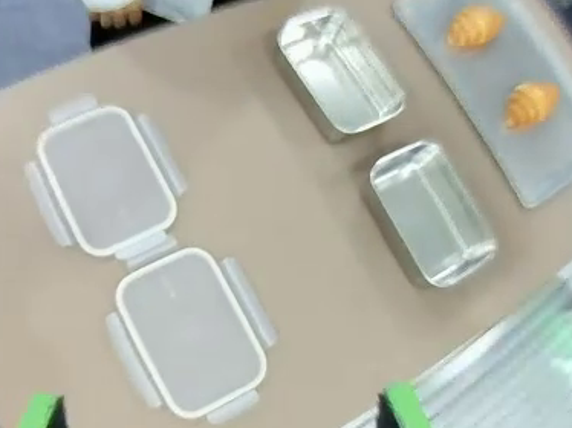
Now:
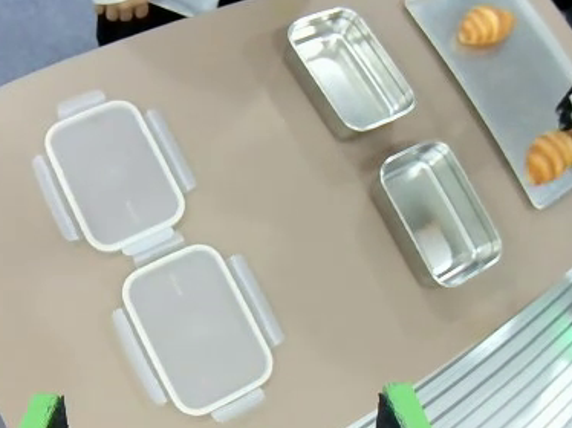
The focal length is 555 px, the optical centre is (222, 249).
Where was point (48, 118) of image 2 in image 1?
[40, 124]
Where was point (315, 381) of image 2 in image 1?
[309, 382]
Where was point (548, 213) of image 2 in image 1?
[539, 211]
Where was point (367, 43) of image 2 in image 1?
[356, 46]
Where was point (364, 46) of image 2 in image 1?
[353, 49]
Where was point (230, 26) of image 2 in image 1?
[221, 30]
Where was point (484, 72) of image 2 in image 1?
[473, 73]
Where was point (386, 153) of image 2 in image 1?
[376, 155]
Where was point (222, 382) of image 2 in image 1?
[216, 385]
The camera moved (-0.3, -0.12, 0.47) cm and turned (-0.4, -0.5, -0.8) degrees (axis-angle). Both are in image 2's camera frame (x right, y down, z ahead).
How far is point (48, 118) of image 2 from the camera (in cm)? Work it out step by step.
In image 1: (40, 124)
Lens distortion: too large to triangulate
Depth ≈ 69.0 cm
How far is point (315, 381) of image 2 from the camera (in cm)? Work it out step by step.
In image 1: (309, 382)
Lens distortion: small
With the camera's turn undone = (309, 382) rotated by (0.4, 0.5, 0.8) degrees = (312, 379)
Shift in x = 312 - 315 = -3 px, too small to triangulate
Depth ≈ 65.9 cm
